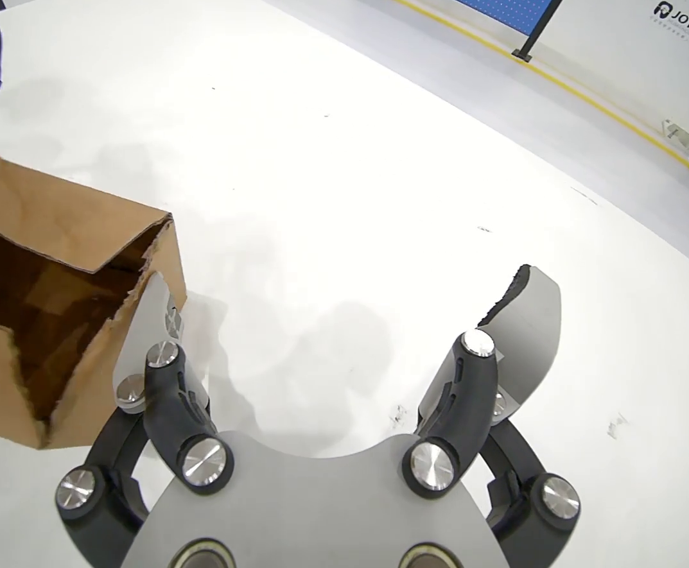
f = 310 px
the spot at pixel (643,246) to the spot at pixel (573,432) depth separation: 10 centimetres
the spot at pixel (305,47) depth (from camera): 34 centimetres
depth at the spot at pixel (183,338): 17 centimetres
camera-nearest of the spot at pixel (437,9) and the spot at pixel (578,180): the spot at pixel (578,180)
